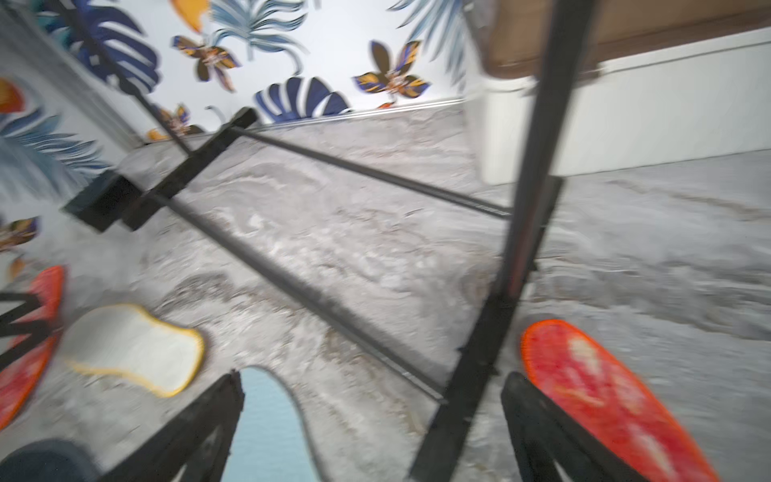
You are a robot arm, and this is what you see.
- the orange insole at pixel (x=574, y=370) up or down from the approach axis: down
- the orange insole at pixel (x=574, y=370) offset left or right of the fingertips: 0.157 m right
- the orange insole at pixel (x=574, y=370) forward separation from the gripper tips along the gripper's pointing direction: 0.084 m
